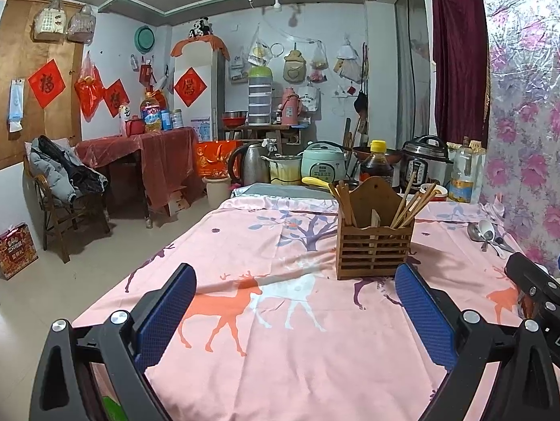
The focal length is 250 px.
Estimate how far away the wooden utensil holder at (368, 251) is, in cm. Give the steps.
Actual span ≈ 20.1 cm
Edges: (372, 276), (379, 177)
Apparent span = sqrt((379 - 372)^2 + (276 - 177)^2) = 99 px
Distance from the camera = focal length * actual span / apparent span = 250 * 20.1 / 99 = 50.8 cm
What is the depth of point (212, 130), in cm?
247.5
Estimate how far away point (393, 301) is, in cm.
40.0
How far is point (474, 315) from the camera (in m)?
0.065
